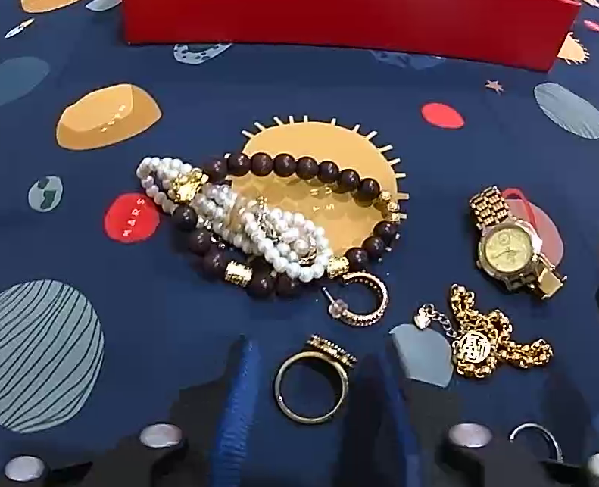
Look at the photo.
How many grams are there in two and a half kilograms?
2,500 grams
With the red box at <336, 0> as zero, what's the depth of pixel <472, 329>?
around -5.9cm
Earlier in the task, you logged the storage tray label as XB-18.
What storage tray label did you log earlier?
The storage tray label I logged was XB-18.
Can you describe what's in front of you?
Various pieces of jewelry, including beads, pearls, a ring and a gold-colored watch, lie on a dark blue cloth printed with planets, with a red box at the back.
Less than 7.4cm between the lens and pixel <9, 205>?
no
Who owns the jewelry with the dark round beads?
I can't tell who owns it from the photo.
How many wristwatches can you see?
Just one
